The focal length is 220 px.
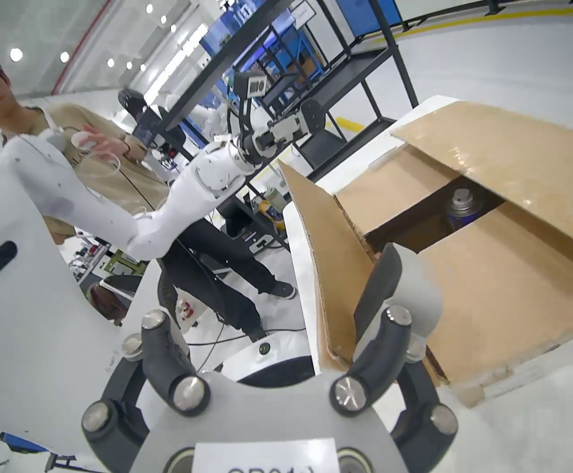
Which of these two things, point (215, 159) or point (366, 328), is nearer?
point (366, 328)

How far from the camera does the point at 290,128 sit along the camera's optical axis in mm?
400

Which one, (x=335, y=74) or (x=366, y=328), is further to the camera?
(x=335, y=74)

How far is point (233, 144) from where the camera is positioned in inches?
17.15

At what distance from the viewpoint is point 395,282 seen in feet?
0.256

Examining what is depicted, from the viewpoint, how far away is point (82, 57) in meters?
3.518

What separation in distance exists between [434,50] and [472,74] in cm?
84.7

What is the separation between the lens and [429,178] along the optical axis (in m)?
0.274

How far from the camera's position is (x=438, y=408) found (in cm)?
6.8

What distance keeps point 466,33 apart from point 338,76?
2.151 meters

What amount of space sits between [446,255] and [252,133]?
0.384 m

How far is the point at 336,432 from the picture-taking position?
0.053m

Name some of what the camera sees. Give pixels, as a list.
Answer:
- dark spray can [465, 204]

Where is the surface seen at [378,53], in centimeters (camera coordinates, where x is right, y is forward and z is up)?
(35.9, 73.0, 67.7)

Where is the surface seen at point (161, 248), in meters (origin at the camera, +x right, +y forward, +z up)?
(-0.322, 0.588, -0.029)

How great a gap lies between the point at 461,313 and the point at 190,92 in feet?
2.721

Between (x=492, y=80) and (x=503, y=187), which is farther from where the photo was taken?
(x=492, y=80)

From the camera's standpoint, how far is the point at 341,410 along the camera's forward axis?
0.180ft
